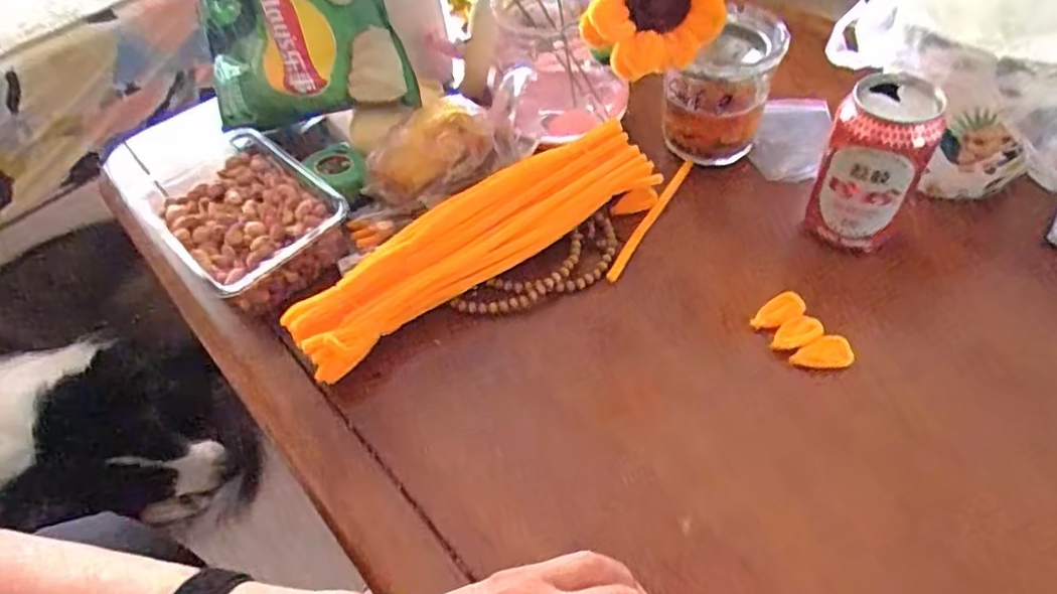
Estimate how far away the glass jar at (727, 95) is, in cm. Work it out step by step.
Edges: (752, 6), (694, 164)
Physical size ≈ 14.2 cm
Size in the image = √((752 - 694)² + (164 - 6)²) = 168 px
Focal length ≈ 650 px
Distance from the camera = focal length · physical size / size in the image = 650 · 14.2 / 168 = 54.9 cm
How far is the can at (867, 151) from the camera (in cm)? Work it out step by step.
Edges: (915, 75), (826, 242)
Physical size ≈ 13.4 cm
Size in the image = √((915 - 826)² + (242 - 75)²) = 189 px
Distance from the camera = focal length · physical size / size in the image = 650 · 13.4 / 189 = 46.1 cm
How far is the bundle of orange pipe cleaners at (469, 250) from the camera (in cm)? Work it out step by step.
Edges: (294, 344), (641, 152)
Physical size ≈ 29.6 cm
Size in the image = √((641 - 294)² + (344 - 152)²) = 397 px
Distance from the camera = focal length · physical size / size in the image = 650 · 29.6 / 397 = 48.5 cm
